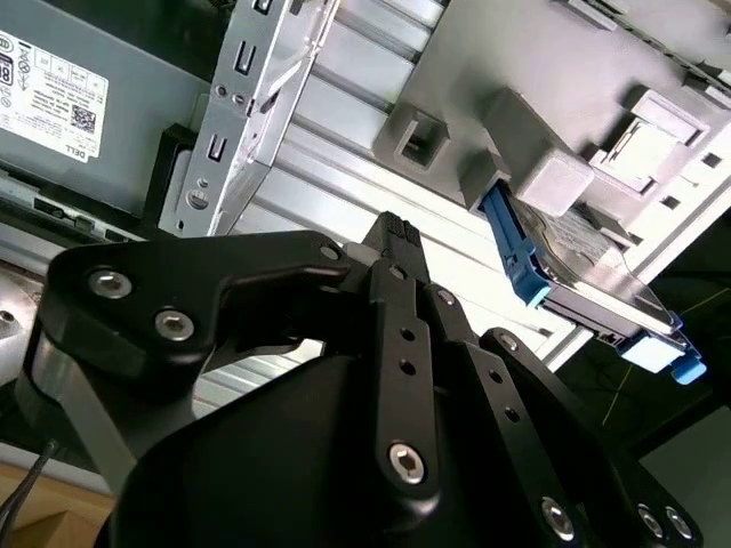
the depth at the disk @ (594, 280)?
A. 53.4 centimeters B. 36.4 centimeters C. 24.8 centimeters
C.
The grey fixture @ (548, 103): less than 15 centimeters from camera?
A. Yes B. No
B.
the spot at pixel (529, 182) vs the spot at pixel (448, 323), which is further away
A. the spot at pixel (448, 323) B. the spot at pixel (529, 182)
B.
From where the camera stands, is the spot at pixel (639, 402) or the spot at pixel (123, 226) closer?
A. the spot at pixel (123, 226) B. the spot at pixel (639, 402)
A.
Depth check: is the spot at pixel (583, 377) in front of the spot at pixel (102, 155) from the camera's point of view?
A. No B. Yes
A.
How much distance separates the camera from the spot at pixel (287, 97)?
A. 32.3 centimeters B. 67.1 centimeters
A.
